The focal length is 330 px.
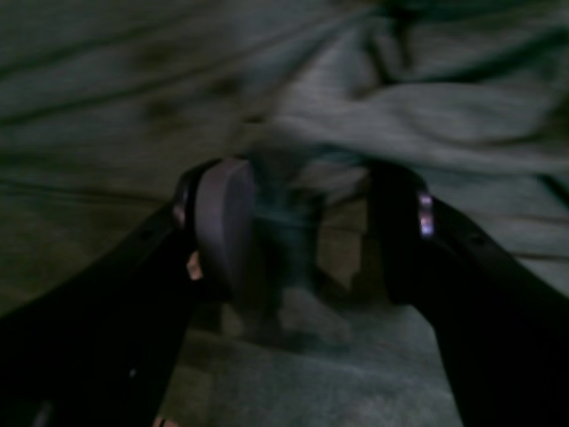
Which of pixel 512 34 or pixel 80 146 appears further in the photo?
pixel 80 146

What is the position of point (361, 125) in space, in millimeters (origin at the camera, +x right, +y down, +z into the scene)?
(26, -30, 108)

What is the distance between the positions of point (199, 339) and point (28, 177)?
0.10 meters

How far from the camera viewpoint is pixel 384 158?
0.360ft

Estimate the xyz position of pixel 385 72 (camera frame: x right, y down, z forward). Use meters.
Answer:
(0.035, -0.049, 0.110)

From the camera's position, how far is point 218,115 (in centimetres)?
12.4

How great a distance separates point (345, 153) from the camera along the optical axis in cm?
11.2

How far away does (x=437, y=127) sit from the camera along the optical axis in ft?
0.35

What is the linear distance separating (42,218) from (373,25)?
5.82 inches

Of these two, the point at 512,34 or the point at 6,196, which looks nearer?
the point at 512,34

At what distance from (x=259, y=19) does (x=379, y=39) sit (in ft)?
0.14

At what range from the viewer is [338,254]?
122mm

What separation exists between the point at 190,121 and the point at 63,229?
2.71 inches

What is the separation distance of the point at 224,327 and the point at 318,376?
0.137ft

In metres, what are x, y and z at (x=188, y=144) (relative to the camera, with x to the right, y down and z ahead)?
(-0.036, -0.026, 0.128)

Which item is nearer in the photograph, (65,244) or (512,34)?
(512,34)

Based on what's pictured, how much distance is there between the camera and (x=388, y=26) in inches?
4.22

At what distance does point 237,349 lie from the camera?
0.13m

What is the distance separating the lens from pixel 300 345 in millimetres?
127

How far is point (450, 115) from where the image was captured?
4.17 inches
